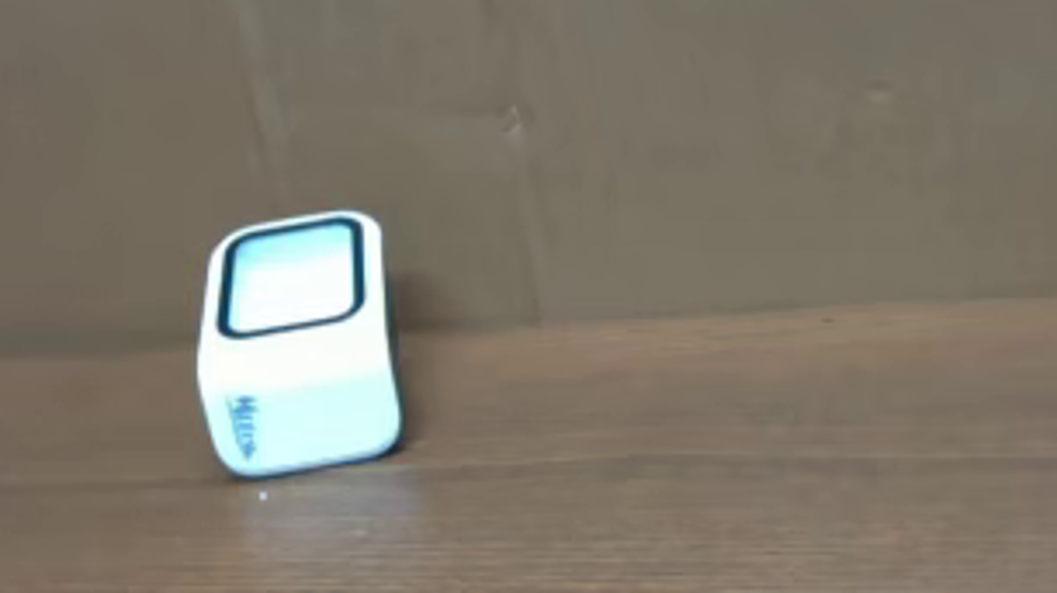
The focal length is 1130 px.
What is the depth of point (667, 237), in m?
0.622
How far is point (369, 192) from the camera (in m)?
0.642
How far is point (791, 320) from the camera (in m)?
0.605
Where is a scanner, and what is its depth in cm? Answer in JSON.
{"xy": [299, 345], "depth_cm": 50.6}
